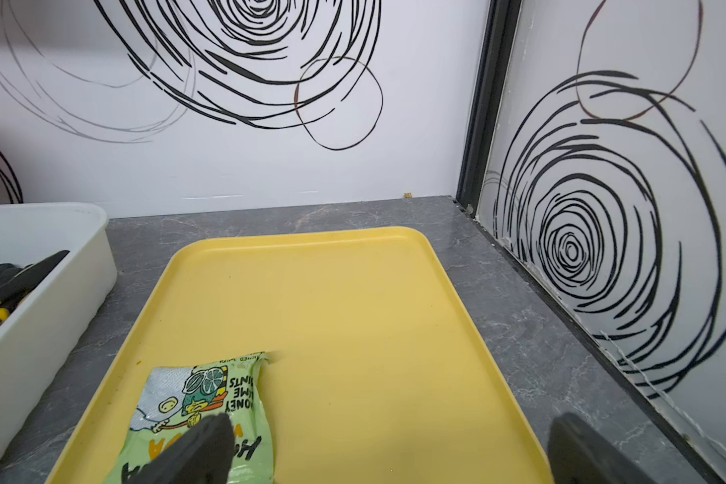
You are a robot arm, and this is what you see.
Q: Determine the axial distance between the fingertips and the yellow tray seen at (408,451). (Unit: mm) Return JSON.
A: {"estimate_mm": 66}
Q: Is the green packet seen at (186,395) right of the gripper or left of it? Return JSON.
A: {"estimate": "left"}
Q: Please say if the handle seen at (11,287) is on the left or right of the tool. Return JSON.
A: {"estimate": "left"}
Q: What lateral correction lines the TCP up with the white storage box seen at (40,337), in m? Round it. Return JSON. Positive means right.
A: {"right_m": -0.23}
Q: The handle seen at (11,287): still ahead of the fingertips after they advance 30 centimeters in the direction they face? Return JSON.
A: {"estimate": false}
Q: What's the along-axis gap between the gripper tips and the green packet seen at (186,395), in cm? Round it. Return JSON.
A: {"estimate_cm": 9}
